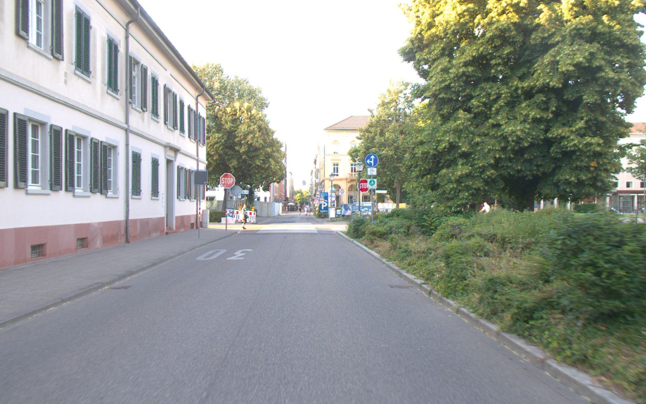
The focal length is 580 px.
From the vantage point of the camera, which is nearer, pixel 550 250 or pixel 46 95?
pixel 550 250

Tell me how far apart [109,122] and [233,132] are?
38.9 m

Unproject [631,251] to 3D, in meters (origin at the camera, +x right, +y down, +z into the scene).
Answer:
(2.90, 0.45, 5.45)

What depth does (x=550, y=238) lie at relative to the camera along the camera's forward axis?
19.6 ft

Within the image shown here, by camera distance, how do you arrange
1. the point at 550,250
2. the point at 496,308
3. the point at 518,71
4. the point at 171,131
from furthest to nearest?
the point at 171,131
the point at 518,71
the point at 496,308
the point at 550,250

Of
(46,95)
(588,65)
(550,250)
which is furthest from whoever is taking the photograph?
(588,65)

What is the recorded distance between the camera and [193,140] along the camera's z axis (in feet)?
114

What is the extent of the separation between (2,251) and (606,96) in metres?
22.0

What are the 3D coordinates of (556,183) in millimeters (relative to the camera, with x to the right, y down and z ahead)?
(10165, -795, 25250)

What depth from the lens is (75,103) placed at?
54.1 feet

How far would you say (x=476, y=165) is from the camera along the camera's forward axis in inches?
964

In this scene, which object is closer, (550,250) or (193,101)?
(550,250)

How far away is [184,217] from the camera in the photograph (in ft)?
103

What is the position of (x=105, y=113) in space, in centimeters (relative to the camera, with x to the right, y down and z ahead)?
(-716, -277, 1900)

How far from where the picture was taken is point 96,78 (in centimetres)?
1827

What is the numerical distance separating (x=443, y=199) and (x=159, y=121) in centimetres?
1309

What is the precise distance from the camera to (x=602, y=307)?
546 cm

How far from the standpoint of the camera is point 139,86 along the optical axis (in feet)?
76.4

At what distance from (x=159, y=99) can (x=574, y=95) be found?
58.9ft

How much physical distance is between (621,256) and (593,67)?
20.0 metres

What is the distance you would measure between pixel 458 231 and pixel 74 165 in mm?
11096

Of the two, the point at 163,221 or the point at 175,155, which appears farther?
the point at 175,155

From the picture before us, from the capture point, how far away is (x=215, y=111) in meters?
53.3
